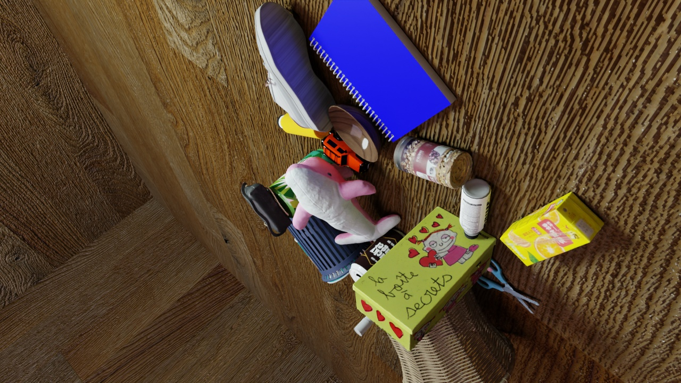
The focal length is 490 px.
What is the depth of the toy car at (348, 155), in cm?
90.7
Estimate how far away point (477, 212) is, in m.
0.72
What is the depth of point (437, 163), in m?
0.69
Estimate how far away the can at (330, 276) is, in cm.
126.7
